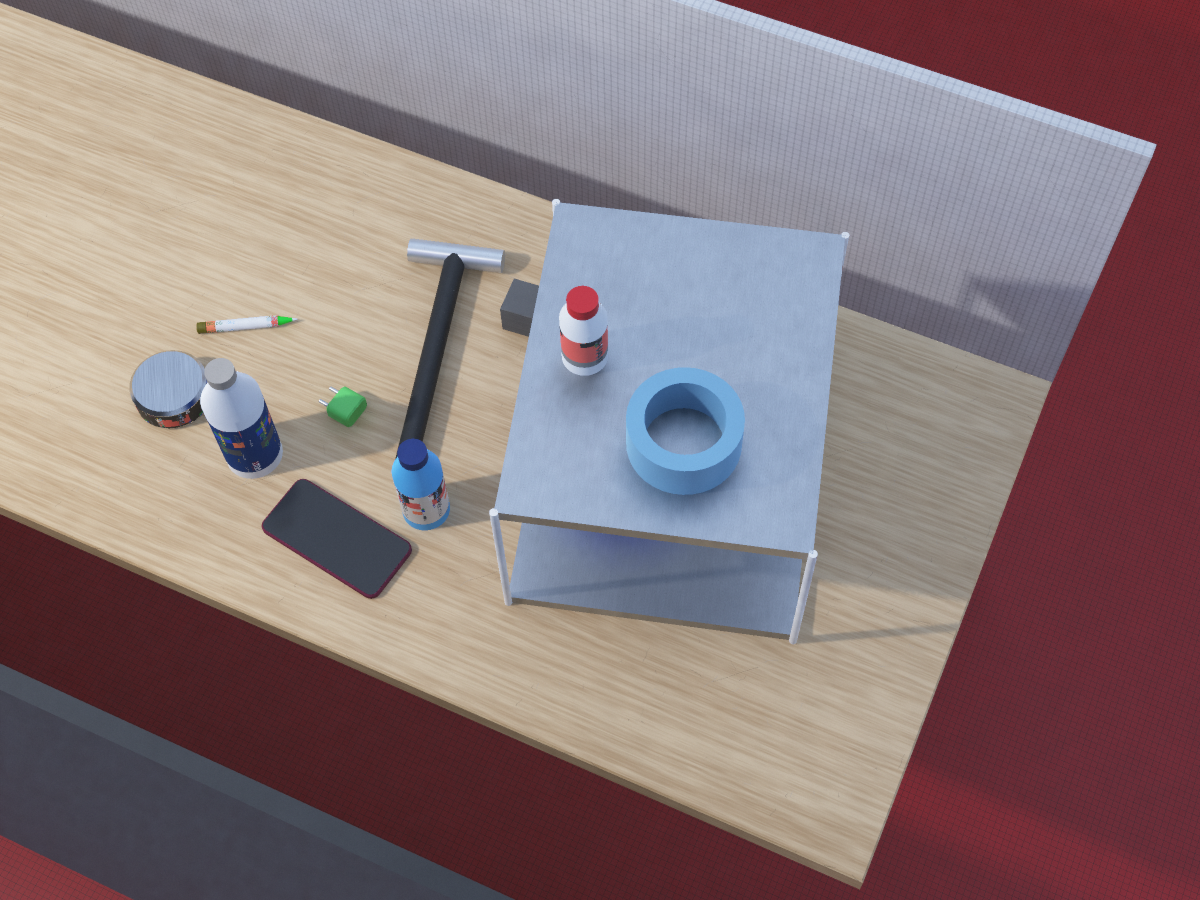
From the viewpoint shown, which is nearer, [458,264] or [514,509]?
[514,509]

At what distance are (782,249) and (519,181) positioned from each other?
2.538 ft

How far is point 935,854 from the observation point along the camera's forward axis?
8.293 ft

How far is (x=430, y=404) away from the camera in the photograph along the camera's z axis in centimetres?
184.0

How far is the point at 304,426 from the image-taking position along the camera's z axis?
6.062 feet

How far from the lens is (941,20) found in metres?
3.30

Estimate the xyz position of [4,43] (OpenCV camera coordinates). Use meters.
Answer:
(-0.754, -0.515, 2.115)

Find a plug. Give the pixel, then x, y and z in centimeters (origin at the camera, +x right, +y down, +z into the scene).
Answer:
(345, 406), at (-27.9, -4.8, 183.1)

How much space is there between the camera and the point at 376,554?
1764 mm

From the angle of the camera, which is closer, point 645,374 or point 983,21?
point 645,374

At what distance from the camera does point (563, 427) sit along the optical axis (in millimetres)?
1596

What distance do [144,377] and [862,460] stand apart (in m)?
0.79

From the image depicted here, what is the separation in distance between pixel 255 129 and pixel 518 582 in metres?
0.70

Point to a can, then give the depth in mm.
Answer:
[168, 389], 1832 mm

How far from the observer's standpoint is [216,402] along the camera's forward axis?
169.6 cm

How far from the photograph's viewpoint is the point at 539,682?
1703 millimetres

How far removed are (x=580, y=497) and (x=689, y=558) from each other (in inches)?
9.04

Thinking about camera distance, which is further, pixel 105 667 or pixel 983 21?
pixel 983 21

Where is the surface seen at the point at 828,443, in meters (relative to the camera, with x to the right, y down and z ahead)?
(0.250, -0.007, 1.827)
